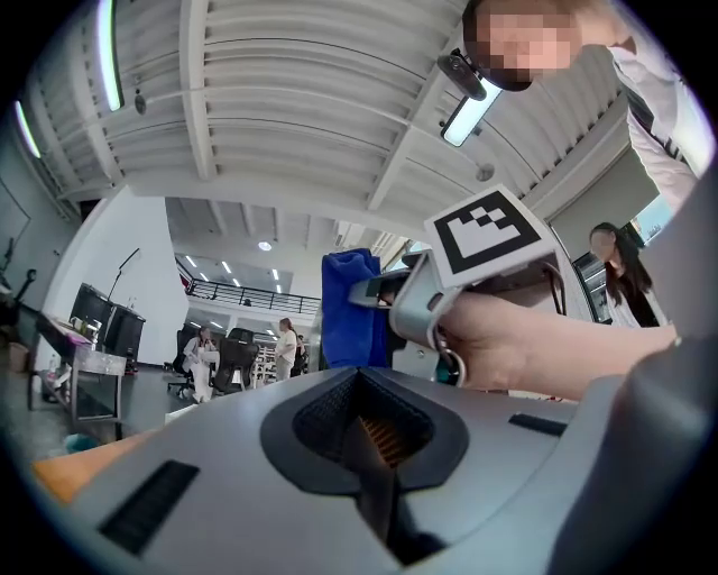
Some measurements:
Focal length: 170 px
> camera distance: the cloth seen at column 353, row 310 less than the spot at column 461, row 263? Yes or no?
No.
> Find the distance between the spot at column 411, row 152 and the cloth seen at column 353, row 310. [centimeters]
Roughly 190.6 centimeters.
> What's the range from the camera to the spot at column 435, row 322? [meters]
Roughly 0.103 meters.
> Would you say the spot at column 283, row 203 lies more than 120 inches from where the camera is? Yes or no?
No.
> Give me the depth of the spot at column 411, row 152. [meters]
Roughly 1.410 meters.
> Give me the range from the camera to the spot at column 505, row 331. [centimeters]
Roughly 9.3 centimeters.
